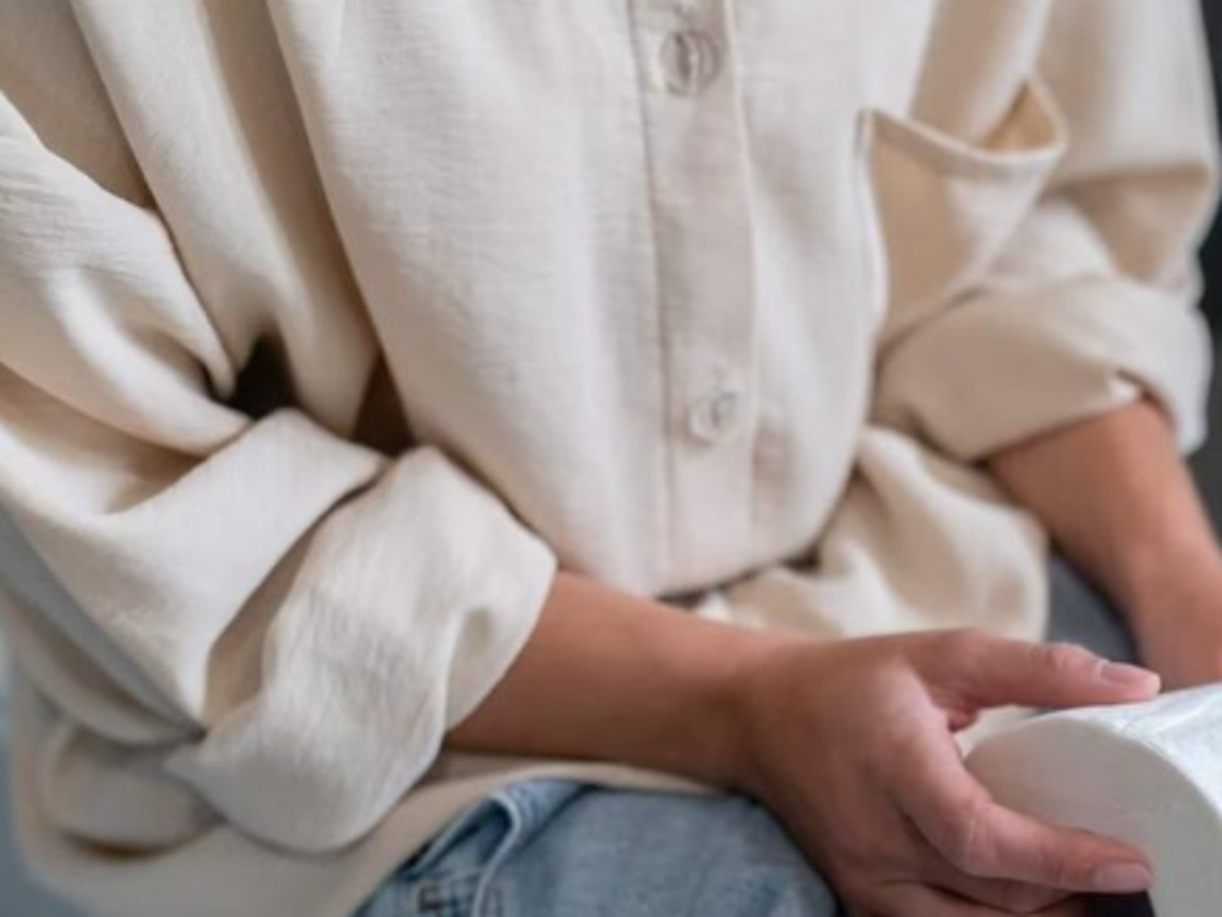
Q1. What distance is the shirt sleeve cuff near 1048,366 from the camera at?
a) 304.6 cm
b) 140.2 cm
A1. b

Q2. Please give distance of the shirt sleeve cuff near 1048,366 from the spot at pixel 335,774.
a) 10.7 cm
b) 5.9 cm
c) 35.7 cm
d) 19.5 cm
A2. c

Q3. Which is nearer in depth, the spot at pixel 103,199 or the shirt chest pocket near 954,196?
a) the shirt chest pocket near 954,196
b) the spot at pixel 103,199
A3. b

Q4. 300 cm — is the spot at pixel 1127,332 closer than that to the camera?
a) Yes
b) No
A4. a

